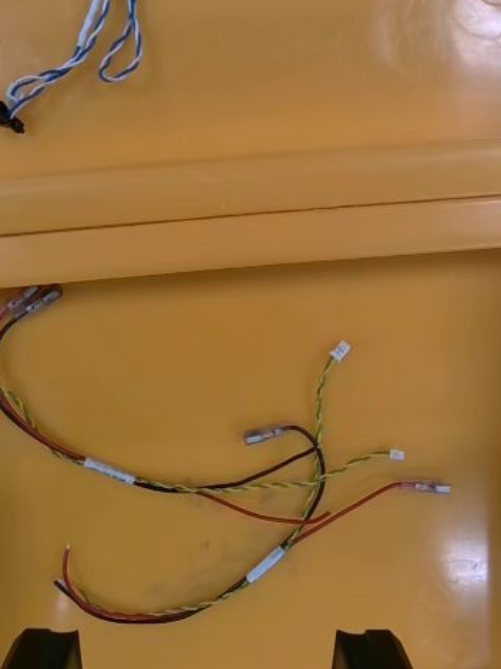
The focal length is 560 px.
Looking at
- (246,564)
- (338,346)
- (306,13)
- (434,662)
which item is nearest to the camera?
(306,13)

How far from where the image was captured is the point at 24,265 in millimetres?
167

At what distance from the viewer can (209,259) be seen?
0.559ft

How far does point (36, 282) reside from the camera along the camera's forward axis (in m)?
0.169

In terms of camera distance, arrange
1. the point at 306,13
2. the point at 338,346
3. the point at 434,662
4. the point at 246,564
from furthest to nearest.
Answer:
1. the point at 434,662
2. the point at 246,564
3. the point at 338,346
4. the point at 306,13

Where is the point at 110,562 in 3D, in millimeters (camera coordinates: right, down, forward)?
(-68, 111, 262)

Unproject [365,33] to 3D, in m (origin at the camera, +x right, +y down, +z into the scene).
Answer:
(0.042, -0.112, 0.220)

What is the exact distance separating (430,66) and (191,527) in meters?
0.219

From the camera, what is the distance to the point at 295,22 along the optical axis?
0.217 m

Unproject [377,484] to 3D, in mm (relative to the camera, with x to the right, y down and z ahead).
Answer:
(59, 70, 263)

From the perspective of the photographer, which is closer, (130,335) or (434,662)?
(130,335)

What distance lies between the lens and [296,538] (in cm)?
26.5

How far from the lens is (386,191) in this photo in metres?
0.171

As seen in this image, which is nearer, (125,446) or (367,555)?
(125,446)

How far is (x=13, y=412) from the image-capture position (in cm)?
23.8

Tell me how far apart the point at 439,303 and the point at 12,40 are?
7.79 inches

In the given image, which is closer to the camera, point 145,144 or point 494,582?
point 145,144

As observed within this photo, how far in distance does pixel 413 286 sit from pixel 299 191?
9.5 cm

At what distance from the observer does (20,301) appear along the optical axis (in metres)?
0.228

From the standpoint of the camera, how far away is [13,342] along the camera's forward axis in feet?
0.768

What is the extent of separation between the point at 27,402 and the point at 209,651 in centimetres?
15.9

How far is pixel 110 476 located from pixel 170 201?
5.50 inches

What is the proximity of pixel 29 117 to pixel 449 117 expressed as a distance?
163mm
